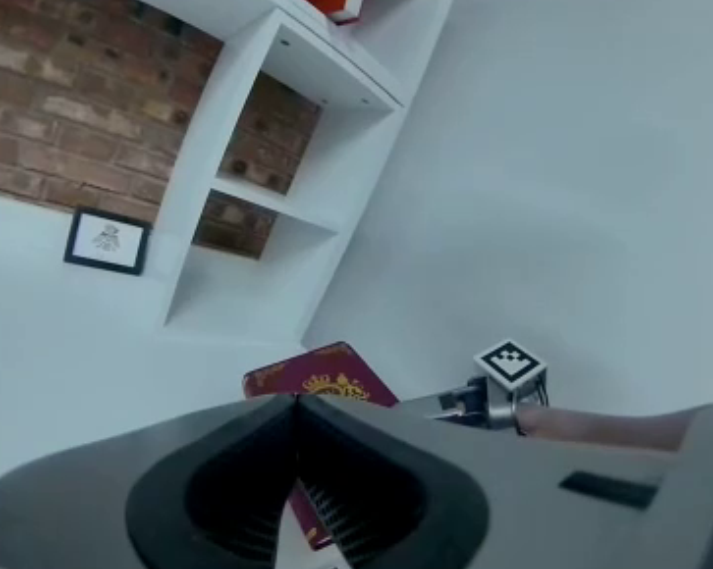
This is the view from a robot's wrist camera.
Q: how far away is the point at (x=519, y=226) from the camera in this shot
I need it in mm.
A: 696 millimeters
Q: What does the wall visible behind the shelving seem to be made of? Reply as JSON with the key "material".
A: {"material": "brick"}
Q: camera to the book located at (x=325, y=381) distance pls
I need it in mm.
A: 402 millimeters
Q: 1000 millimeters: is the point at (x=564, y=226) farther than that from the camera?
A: no
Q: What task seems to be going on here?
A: A gripper seems to be handling a dark red booklet with a gold design near a white shelf.
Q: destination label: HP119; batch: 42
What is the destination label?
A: HP119
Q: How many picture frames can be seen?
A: There is one picture frame.
